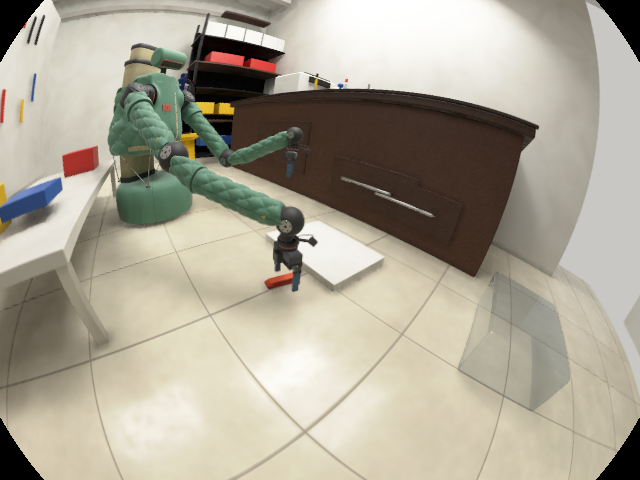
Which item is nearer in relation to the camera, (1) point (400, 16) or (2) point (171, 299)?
(2) point (171, 299)

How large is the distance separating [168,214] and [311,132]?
1146 millimetres

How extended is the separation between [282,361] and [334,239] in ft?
2.204

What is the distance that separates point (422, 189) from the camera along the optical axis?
107.7cm

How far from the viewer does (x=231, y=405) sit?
0.358 m

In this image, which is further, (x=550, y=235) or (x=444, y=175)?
(x=550, y=235)

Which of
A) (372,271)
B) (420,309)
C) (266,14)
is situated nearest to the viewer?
(420,309)

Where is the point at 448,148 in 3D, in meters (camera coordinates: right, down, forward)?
(0.653, -0.465, 0.922)

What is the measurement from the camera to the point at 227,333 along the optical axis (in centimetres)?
53.6

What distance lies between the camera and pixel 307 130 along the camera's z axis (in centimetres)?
153.7

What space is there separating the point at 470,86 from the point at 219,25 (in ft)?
10.139

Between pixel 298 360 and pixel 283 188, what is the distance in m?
1.611

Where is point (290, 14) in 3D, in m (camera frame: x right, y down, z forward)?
(-0.480, -3.666, 2.213)

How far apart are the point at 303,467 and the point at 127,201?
52.70 inches

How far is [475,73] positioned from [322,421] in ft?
7.819

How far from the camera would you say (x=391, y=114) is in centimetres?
107.9

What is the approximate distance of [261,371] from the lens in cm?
45.6

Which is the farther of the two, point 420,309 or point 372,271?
point 372,271

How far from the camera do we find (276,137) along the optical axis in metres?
1.058

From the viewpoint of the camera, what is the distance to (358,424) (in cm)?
36.0

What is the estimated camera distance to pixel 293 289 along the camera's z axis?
27.10 inches

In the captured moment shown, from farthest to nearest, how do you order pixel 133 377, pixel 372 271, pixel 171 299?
pixel 372 271, pixel 171 299, pixel 133 377

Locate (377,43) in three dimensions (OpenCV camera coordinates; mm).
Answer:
(617, -2109, 1644)
